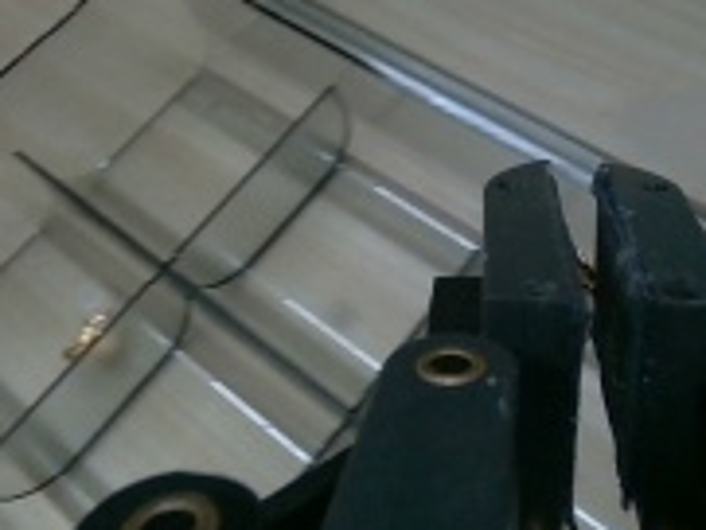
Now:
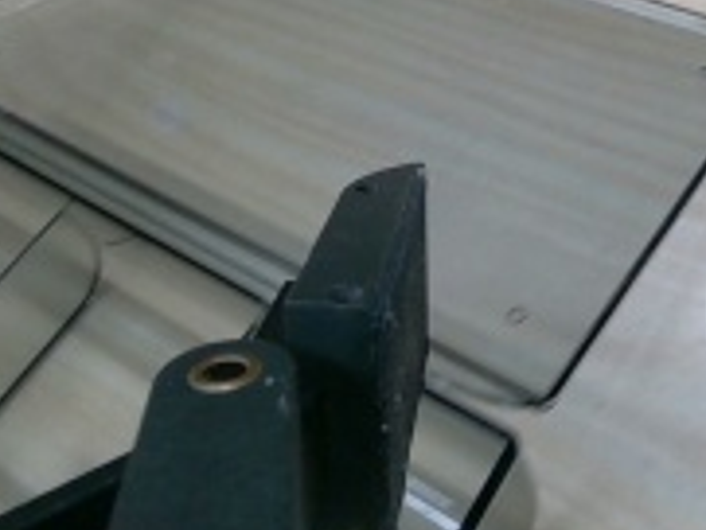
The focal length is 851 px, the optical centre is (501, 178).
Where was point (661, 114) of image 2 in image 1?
out of view
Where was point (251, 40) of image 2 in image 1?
out of view
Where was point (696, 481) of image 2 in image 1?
out of view
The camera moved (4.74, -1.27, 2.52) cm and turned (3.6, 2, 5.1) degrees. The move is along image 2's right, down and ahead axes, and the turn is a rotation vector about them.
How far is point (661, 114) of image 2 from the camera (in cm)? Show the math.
Same point in image 1: out of view, so can't triangulate
Depth ≈ 20.8 cm
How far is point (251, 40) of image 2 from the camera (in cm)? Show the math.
Same point in image 1: out of view, so can't triangulate
Depth ≈ 24.5 cm
